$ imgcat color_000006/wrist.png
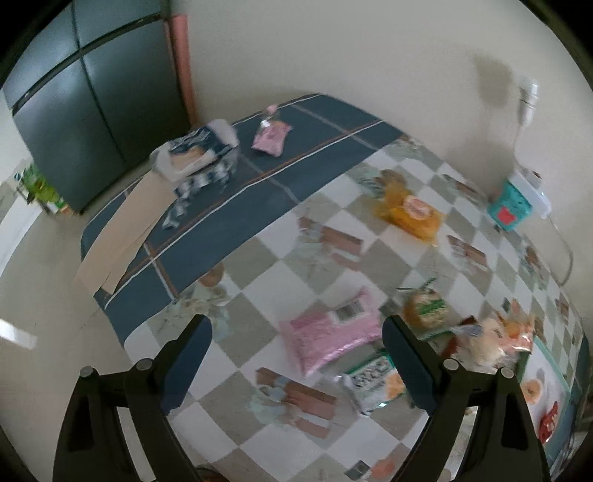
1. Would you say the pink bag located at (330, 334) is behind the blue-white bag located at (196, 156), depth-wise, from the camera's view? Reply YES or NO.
NO
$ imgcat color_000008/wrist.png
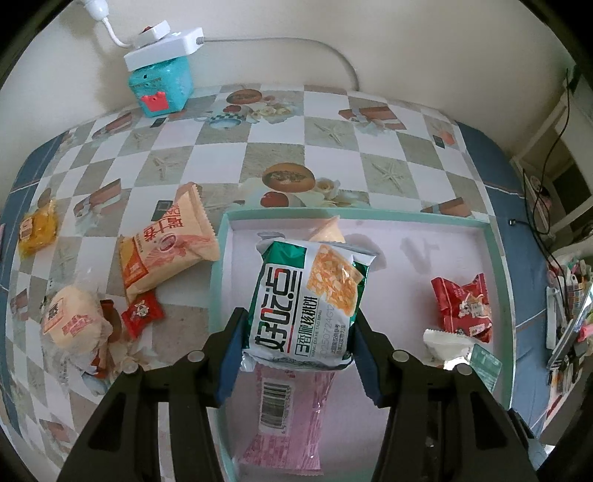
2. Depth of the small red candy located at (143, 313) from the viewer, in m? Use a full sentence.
From the lens, the small red candy located at (143, 313) is about 0.153 m away.
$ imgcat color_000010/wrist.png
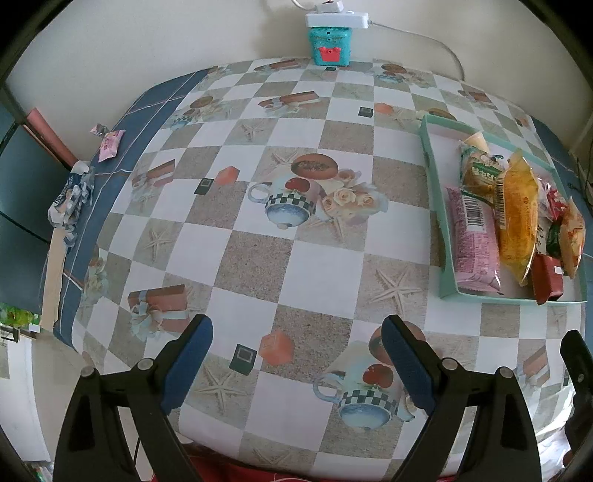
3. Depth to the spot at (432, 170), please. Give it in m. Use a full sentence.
The range from the camera to the spot at (432, 170) is 0.205 m.
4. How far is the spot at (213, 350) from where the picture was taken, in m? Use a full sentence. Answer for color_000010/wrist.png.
The spot at (213, 350) lies at roughly 0.187 m from the camera.
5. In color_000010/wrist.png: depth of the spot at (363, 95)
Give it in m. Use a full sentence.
Seen from the camera, the spot at (363, 95) lies at a depth of 0.285 m.
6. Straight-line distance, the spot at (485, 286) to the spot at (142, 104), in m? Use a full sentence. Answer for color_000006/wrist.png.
The vector from the spot at (485, 286) to the spot at (142, 104) has a length of 1.443 m.
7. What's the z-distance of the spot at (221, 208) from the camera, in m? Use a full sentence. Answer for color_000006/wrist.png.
The spot at (221, 208) sits 0.317 m from the camera.
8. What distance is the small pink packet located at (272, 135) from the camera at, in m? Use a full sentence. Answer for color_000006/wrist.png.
The small pink packet located at (272, 135) has a depth from the camera of 0.360 m.
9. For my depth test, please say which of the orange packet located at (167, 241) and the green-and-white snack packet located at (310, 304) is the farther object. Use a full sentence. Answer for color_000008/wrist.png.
Between the orange packet located at (167, 241) and the green-and-white snack packet located at (310, 304), the greater distance from the camera belongs to the orange packet.
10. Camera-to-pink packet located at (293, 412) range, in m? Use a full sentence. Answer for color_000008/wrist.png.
The estimated depth of the pink packet located at (293, 412) from the camera is 0.118 m.
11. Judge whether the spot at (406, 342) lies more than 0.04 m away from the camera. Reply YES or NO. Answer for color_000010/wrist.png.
YES
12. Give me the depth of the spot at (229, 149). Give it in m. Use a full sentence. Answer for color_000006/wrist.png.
The z-distance from the camera to the spot at (229, 149) is 0.338 m.
